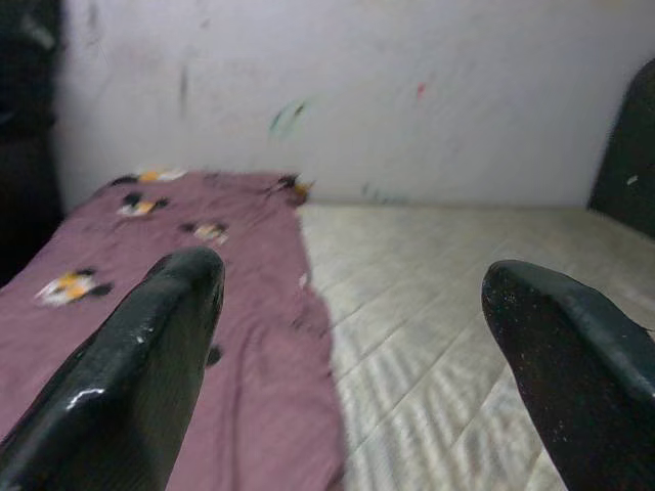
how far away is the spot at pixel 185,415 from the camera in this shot 8.0 centimeters.
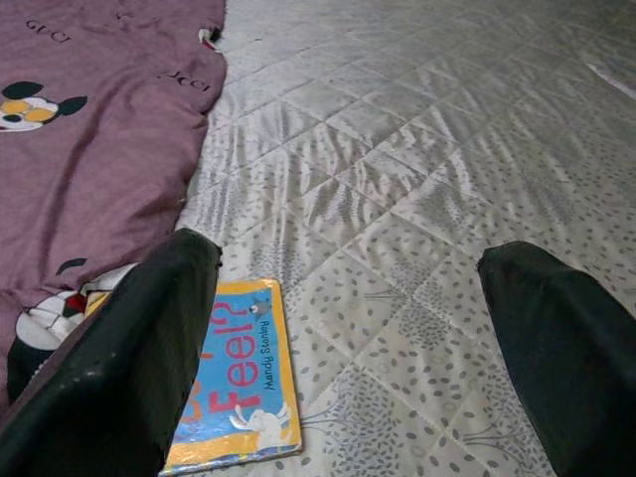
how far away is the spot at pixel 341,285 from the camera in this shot 44.5 centimeters.
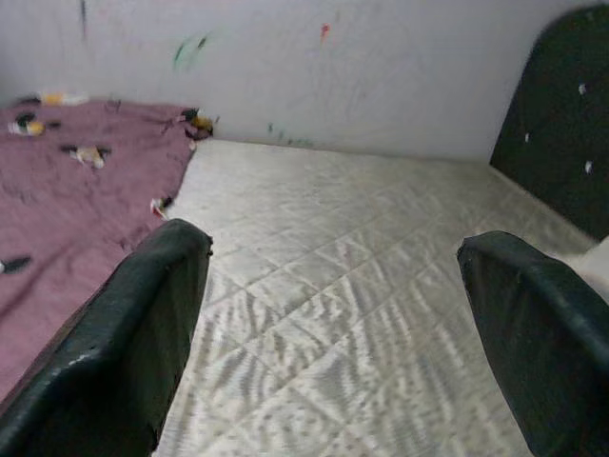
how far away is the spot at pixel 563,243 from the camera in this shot 102.3 centimeters.
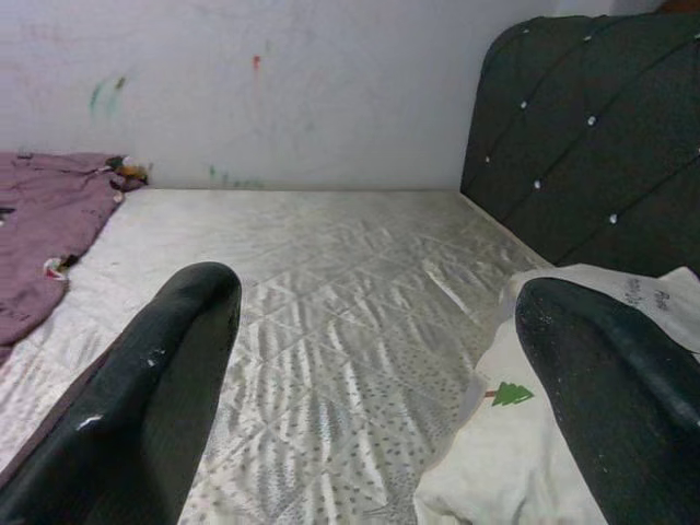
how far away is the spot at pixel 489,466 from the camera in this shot 46.0 centimeters.
